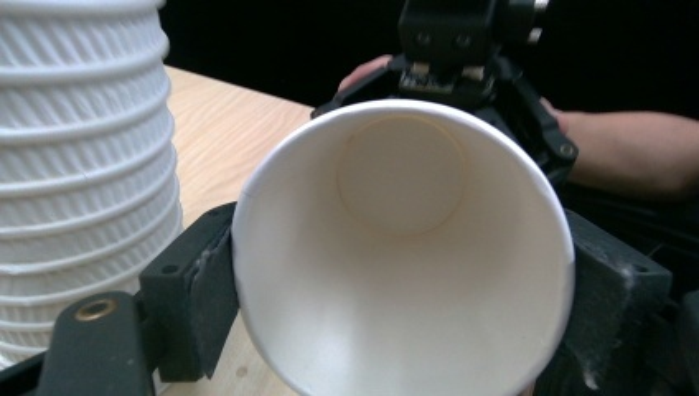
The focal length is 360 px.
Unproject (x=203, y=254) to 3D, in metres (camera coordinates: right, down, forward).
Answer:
(-0.029, 0.011, 0.072)

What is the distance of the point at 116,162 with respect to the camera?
110mm

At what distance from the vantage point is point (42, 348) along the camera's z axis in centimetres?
13.1

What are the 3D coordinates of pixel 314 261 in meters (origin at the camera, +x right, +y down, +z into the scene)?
(-0.011, 0.019, 0.107)

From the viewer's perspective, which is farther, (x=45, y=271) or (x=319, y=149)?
(x=45, y=271)

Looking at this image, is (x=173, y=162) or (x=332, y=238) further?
(x=173, y=162)

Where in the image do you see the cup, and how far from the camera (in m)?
(404,273), 0.119 m

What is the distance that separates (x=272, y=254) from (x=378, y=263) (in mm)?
43

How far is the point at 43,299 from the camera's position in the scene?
11.7 centimetres

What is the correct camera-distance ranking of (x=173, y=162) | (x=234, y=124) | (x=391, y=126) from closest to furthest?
1. (x=391, y=126)
2. (x=173, y=162)
3. (x=234, y=124)

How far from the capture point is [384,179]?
12.3 centimetres

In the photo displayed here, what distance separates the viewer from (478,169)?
98mm

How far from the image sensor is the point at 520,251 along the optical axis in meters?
0.085

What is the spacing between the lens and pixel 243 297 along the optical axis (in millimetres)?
84

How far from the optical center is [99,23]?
90 mm

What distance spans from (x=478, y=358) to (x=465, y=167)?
0.181 feet

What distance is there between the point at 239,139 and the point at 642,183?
41.2cm
